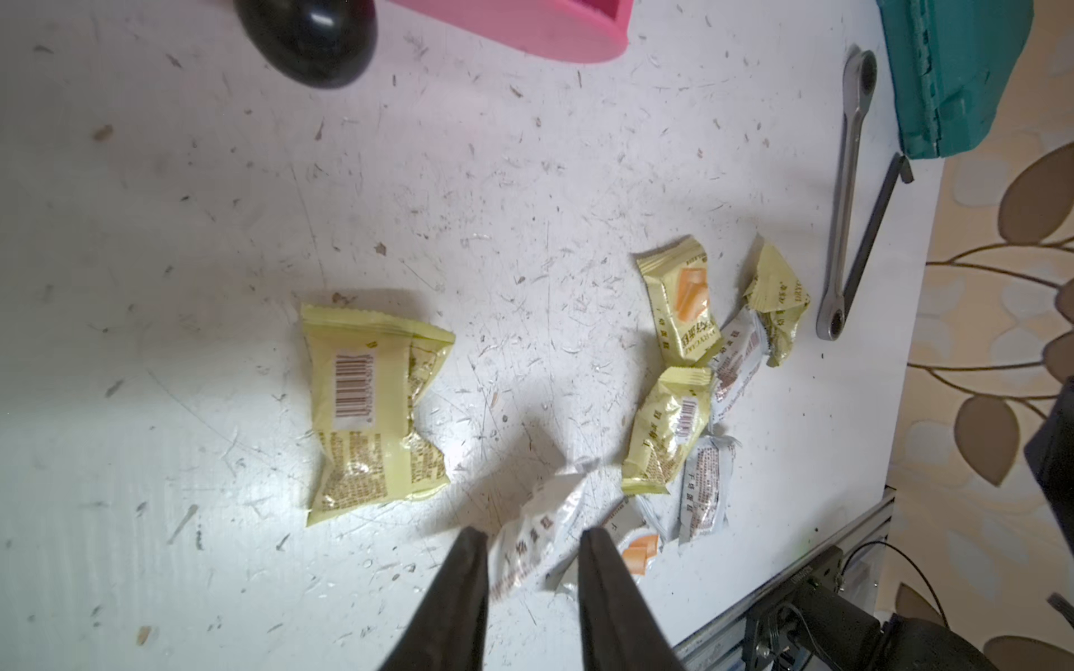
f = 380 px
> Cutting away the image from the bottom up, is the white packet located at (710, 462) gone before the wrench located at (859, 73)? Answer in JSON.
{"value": "yes"}
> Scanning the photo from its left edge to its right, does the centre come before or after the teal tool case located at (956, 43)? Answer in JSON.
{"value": "before"}
